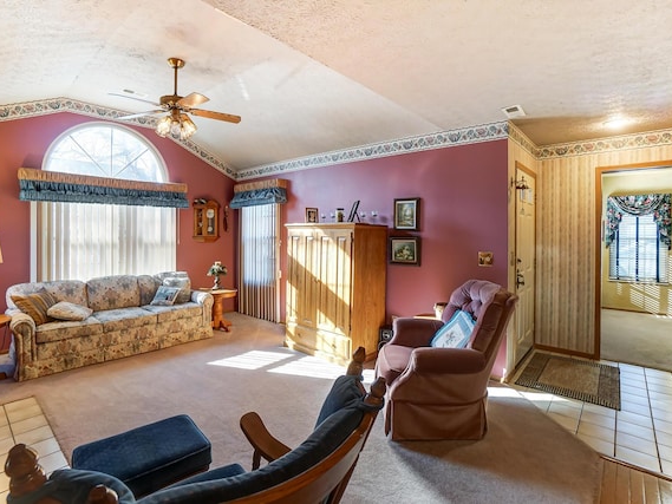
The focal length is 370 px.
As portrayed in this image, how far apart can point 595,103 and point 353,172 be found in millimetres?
2665

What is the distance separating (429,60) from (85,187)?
4.60 metres

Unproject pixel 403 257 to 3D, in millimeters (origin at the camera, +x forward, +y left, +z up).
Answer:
(4435, -805, -71)

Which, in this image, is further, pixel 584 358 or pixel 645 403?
pixel 584 358

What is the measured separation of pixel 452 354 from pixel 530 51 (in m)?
2.07

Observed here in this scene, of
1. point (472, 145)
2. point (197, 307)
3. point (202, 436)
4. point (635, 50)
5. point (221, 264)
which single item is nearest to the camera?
point (202, 436)

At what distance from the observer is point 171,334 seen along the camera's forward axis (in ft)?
15.5

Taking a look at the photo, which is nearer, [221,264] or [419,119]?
[419,119]

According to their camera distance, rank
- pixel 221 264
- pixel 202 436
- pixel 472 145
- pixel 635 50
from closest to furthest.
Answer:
pixel 202 436
pixel 635 50
pixel 472 145
pixel 221 264

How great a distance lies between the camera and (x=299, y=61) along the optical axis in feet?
11.1

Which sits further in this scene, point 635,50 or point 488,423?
point 488,423

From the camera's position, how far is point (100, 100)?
4750 millimetres

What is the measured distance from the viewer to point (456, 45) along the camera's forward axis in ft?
7.81

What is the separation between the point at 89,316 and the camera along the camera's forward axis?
4.22 meters

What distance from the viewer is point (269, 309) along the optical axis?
20.0 feet

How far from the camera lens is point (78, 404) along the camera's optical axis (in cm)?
308

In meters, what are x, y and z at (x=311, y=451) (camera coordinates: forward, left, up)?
(0.83, 0.06, -0.45)

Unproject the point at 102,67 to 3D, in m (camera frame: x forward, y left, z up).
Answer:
(3.67, 2.39, 1.88)

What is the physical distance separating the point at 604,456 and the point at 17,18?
498 centimetres

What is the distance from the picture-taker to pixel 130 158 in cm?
541

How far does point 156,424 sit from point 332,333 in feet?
8.35

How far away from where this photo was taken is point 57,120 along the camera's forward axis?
4.67 metres

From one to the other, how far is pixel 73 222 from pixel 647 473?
20.7 ft
